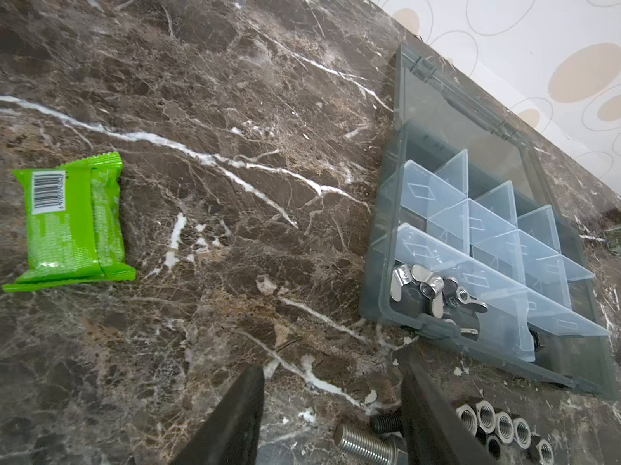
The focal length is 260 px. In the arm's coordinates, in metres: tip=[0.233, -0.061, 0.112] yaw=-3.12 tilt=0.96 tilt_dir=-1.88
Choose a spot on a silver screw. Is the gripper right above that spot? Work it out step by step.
Silver screw: at (365, 445)
Going straight down, the gripper lands at: (263, 370)
Error right in the image ~ 0.072 m
Error up in the image ~ -0.045 m
Image right, in the arm's axes = (cos(yaw), sin(yaw)) = (cos(-3.12), sin(-3.12)) = (-1.000, -0.022)
Image up, in the arm's axes = (-sin(yaw), cos(yaw)) = (0.022, -1.000)
Move = error right * image right + error up * image up = 0.072 * (-1.000, -0.022) + (-0.045) * (0.022, -1.000) = (-0.073, 0.043) m
Target = tip + move = (0.233, -0.061) + (-0.073, 0.043) = (0.160, -0.018) m
Length of the move = sqrt((-0.073)**2 + 0.043**2) = 0.085 m
Lined up (within 0.02 m)? 0.085 >= 0.02, so no
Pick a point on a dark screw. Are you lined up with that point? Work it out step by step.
Dark screw: at (385, 422)
Going straight down, the gripper lands at: (263, 370)
Error right in the image ~ 0.093 m
Error up in the image ~ -0.035 m
Image right, in the arm's axes = (cos(yaw), sin(yaw)) = (cos(-3.12), sin(-3.12)) = (-1.000, -0.022)
Image up, in the arm's axes = (-sin(yaw), cos(yaw)) = (0.022, -1.000)
Move = error right * image right + error up * image up = 0.093 * (-1.000, -0.022) + (-0.035) * (0.022, -1.000) = (-0.094, 0.033) m
Target = tip + move = (0.233, -0.061) + (-0.094, 0.033) = (0.139, -0.028) m
Length of the move = sqrt((-0.094)**2 + 0.033**2) = 0.100 m
Lined up (within 0.02 m)? 0.100 >= 0.02, so no
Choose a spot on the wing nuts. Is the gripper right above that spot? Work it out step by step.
Wing nuts: at (426, 286)
Going straight down, the gripper lands at: (263, 370)
Error right in the image ~ 0.148 m
Error up in the image ~ 0.067 m
Image right, in the arm's axes = (cos(yaw), sin(yaw)) = (cos(-3.12), sin(-3.12)) = (-1.000, -0.022)
Image up, in the arm's axes = (-sin(yaw), cos(yaw)) = (0.022, -1.000)
Move = error right * image right + error up * image up = 0.148 * (-1.000, -0.022) + 0.067 * (0.022, -1.000) = (-0.147, -0.070) m
Target = tip + move = (0.233, -0.061) + (-0.147, -0.070) = (0.086, -0.131) m
Length of the move = sqrt((-0.147)**2 + (-0.070)**2) = 0.163 m
Lined up (within 0.02 m)? 0.163 >= 0.02, so no
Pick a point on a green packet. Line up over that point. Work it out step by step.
Green packet: at (71, 225)
Going straight down, the gripper lands at: (263, 370)
Error right in the image ~ -0.120 m
Error up in the image ~ 0.073 m
Image right, in the arm's axes = (cos(yaw), sin(yaw)) = (cos(-3.12), sin(-3.12)) = (-1.000, -0.022)
Image up, in the arm's axes = (-sin(yaw), cos(yaw)) = (0.022, -1.000)
Move = error right * image right + error up * image up = -0.120 * (-1.000, -0.022) + 0.073 * (0.022, -1.000) = (0.122, -0.070) m
Target = tip + move = (0.233, -0.061) + (0.122, -0.070) = (0.355, -0.131) m
Length of the move = sqrt(0.122**2 + (-0.070)**2) = 0.141 m
Lined up before the move (within 0.02 m)? 0.141 >= 0.02, so no
